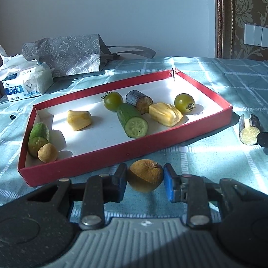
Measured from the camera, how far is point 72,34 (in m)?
0.750

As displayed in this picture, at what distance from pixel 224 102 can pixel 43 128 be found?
0.290 metres

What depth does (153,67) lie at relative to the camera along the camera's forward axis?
0.539 m

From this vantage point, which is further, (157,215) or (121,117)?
(121,117)

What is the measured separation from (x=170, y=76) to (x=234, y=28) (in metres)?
0.464

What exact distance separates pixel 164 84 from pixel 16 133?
0.330 metres

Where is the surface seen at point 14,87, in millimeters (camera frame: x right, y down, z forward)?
(-340, -125, 431)

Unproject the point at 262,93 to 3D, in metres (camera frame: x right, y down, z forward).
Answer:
(0.301, -0.092, 0.350)

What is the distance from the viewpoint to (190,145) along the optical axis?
0.814 ft

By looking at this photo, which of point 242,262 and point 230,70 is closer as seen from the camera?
point 242,262

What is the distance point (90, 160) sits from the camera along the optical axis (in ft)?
0.697

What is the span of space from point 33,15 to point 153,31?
2.059 feet

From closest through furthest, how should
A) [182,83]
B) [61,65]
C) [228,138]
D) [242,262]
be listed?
1. [242,262]
2. [228,138]
3. [182,83]
4. [61,65]

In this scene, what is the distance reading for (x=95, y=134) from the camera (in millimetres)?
283

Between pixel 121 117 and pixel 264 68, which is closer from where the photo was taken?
pixel 121 117

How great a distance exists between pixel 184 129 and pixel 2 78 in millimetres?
507

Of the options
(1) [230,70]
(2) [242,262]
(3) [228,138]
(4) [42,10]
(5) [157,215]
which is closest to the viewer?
(2) [242,262]

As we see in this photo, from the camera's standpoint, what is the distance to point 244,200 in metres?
0.067

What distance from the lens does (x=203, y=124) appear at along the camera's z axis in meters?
0.245

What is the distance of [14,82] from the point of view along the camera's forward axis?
42.3 centimetres

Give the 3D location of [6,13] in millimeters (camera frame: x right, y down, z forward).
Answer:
(-734, -650, 674)

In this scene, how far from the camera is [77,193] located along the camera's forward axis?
9.3cm

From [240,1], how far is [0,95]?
4.644 ft
